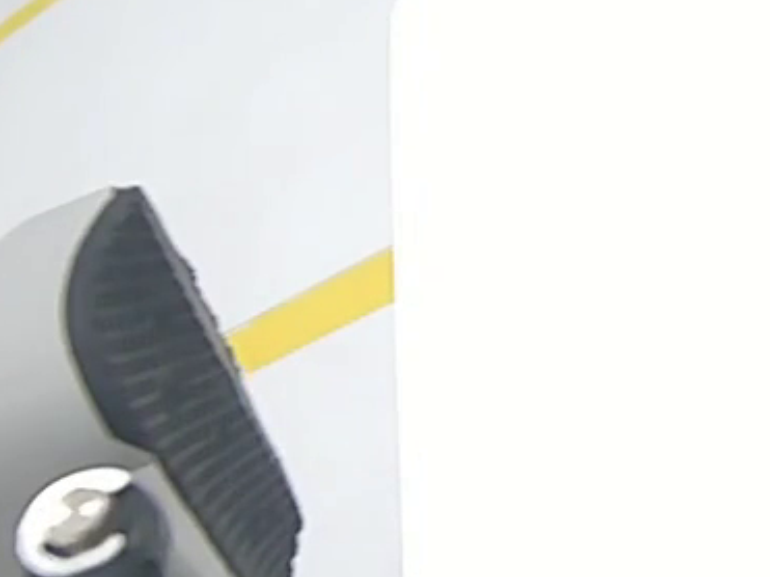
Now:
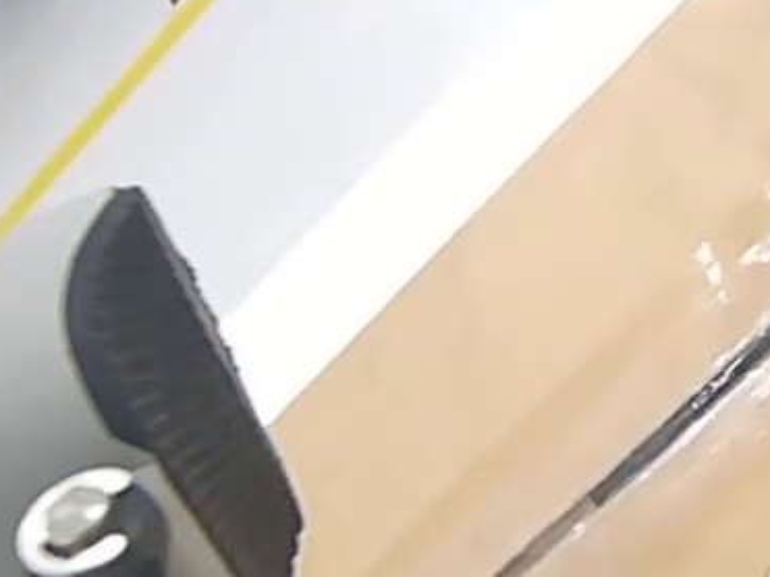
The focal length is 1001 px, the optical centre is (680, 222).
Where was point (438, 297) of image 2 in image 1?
out of view
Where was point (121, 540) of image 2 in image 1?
on the gripper
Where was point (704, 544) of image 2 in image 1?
out of view
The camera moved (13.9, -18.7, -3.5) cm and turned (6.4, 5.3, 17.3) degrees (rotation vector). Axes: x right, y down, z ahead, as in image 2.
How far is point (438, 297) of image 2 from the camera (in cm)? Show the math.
Match in image 1: out of view, so can't triangulate
Depth ≈ 30.9 cm
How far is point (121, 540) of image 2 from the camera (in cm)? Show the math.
Match in image 1: it moves with the camera, so can't triangulate
Depth ≈ 7.8 cm
